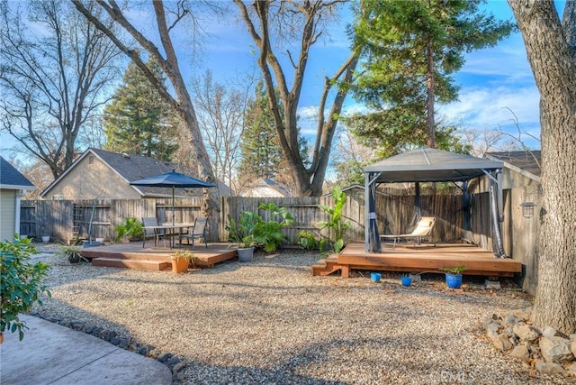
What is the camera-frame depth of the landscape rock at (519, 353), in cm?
300.2
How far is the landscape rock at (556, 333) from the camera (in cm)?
311.5
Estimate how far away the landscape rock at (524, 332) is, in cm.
316.8
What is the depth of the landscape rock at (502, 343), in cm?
317.8
